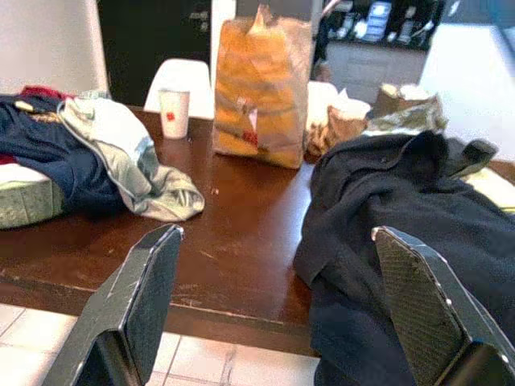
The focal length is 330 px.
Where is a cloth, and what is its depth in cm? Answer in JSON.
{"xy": [156, 190], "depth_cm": 47.0}
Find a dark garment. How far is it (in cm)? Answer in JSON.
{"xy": [374, 181], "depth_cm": 36.0}
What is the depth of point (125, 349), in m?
0.07
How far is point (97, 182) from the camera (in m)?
0.41
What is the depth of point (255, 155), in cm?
65.5
